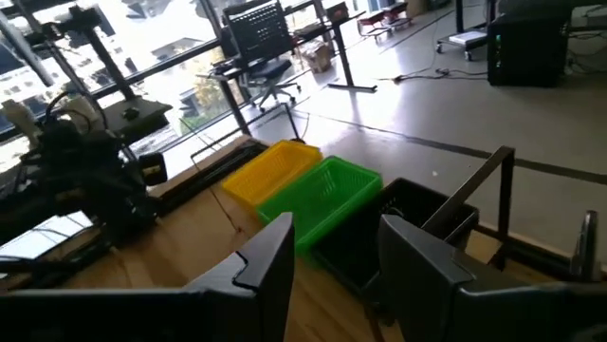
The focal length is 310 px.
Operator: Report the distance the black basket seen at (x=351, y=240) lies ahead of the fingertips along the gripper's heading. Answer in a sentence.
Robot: Ignoring sideways offset, the black basket seen at (x=351, y=240) is ahead of the fingertips along the gripper's axis by 25 cm.
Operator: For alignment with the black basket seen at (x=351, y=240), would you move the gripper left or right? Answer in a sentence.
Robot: To grasp the black basket seen at (x=351, y=240), the jaws have to slide right.
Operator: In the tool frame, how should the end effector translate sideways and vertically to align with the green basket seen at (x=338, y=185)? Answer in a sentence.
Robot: The in-plane displacement from the gripper axis to the green basket seen at (x=338, y=185) amounts to 3 cm right and 14 cm down.
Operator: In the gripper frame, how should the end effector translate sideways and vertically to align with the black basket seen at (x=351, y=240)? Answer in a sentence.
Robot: The in-plane displacement from the gripper axis to the black basket seen at (x=351, y=240) amounts to 4 cm right and 17 cm down.
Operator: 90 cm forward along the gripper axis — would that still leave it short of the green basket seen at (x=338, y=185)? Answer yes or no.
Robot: no
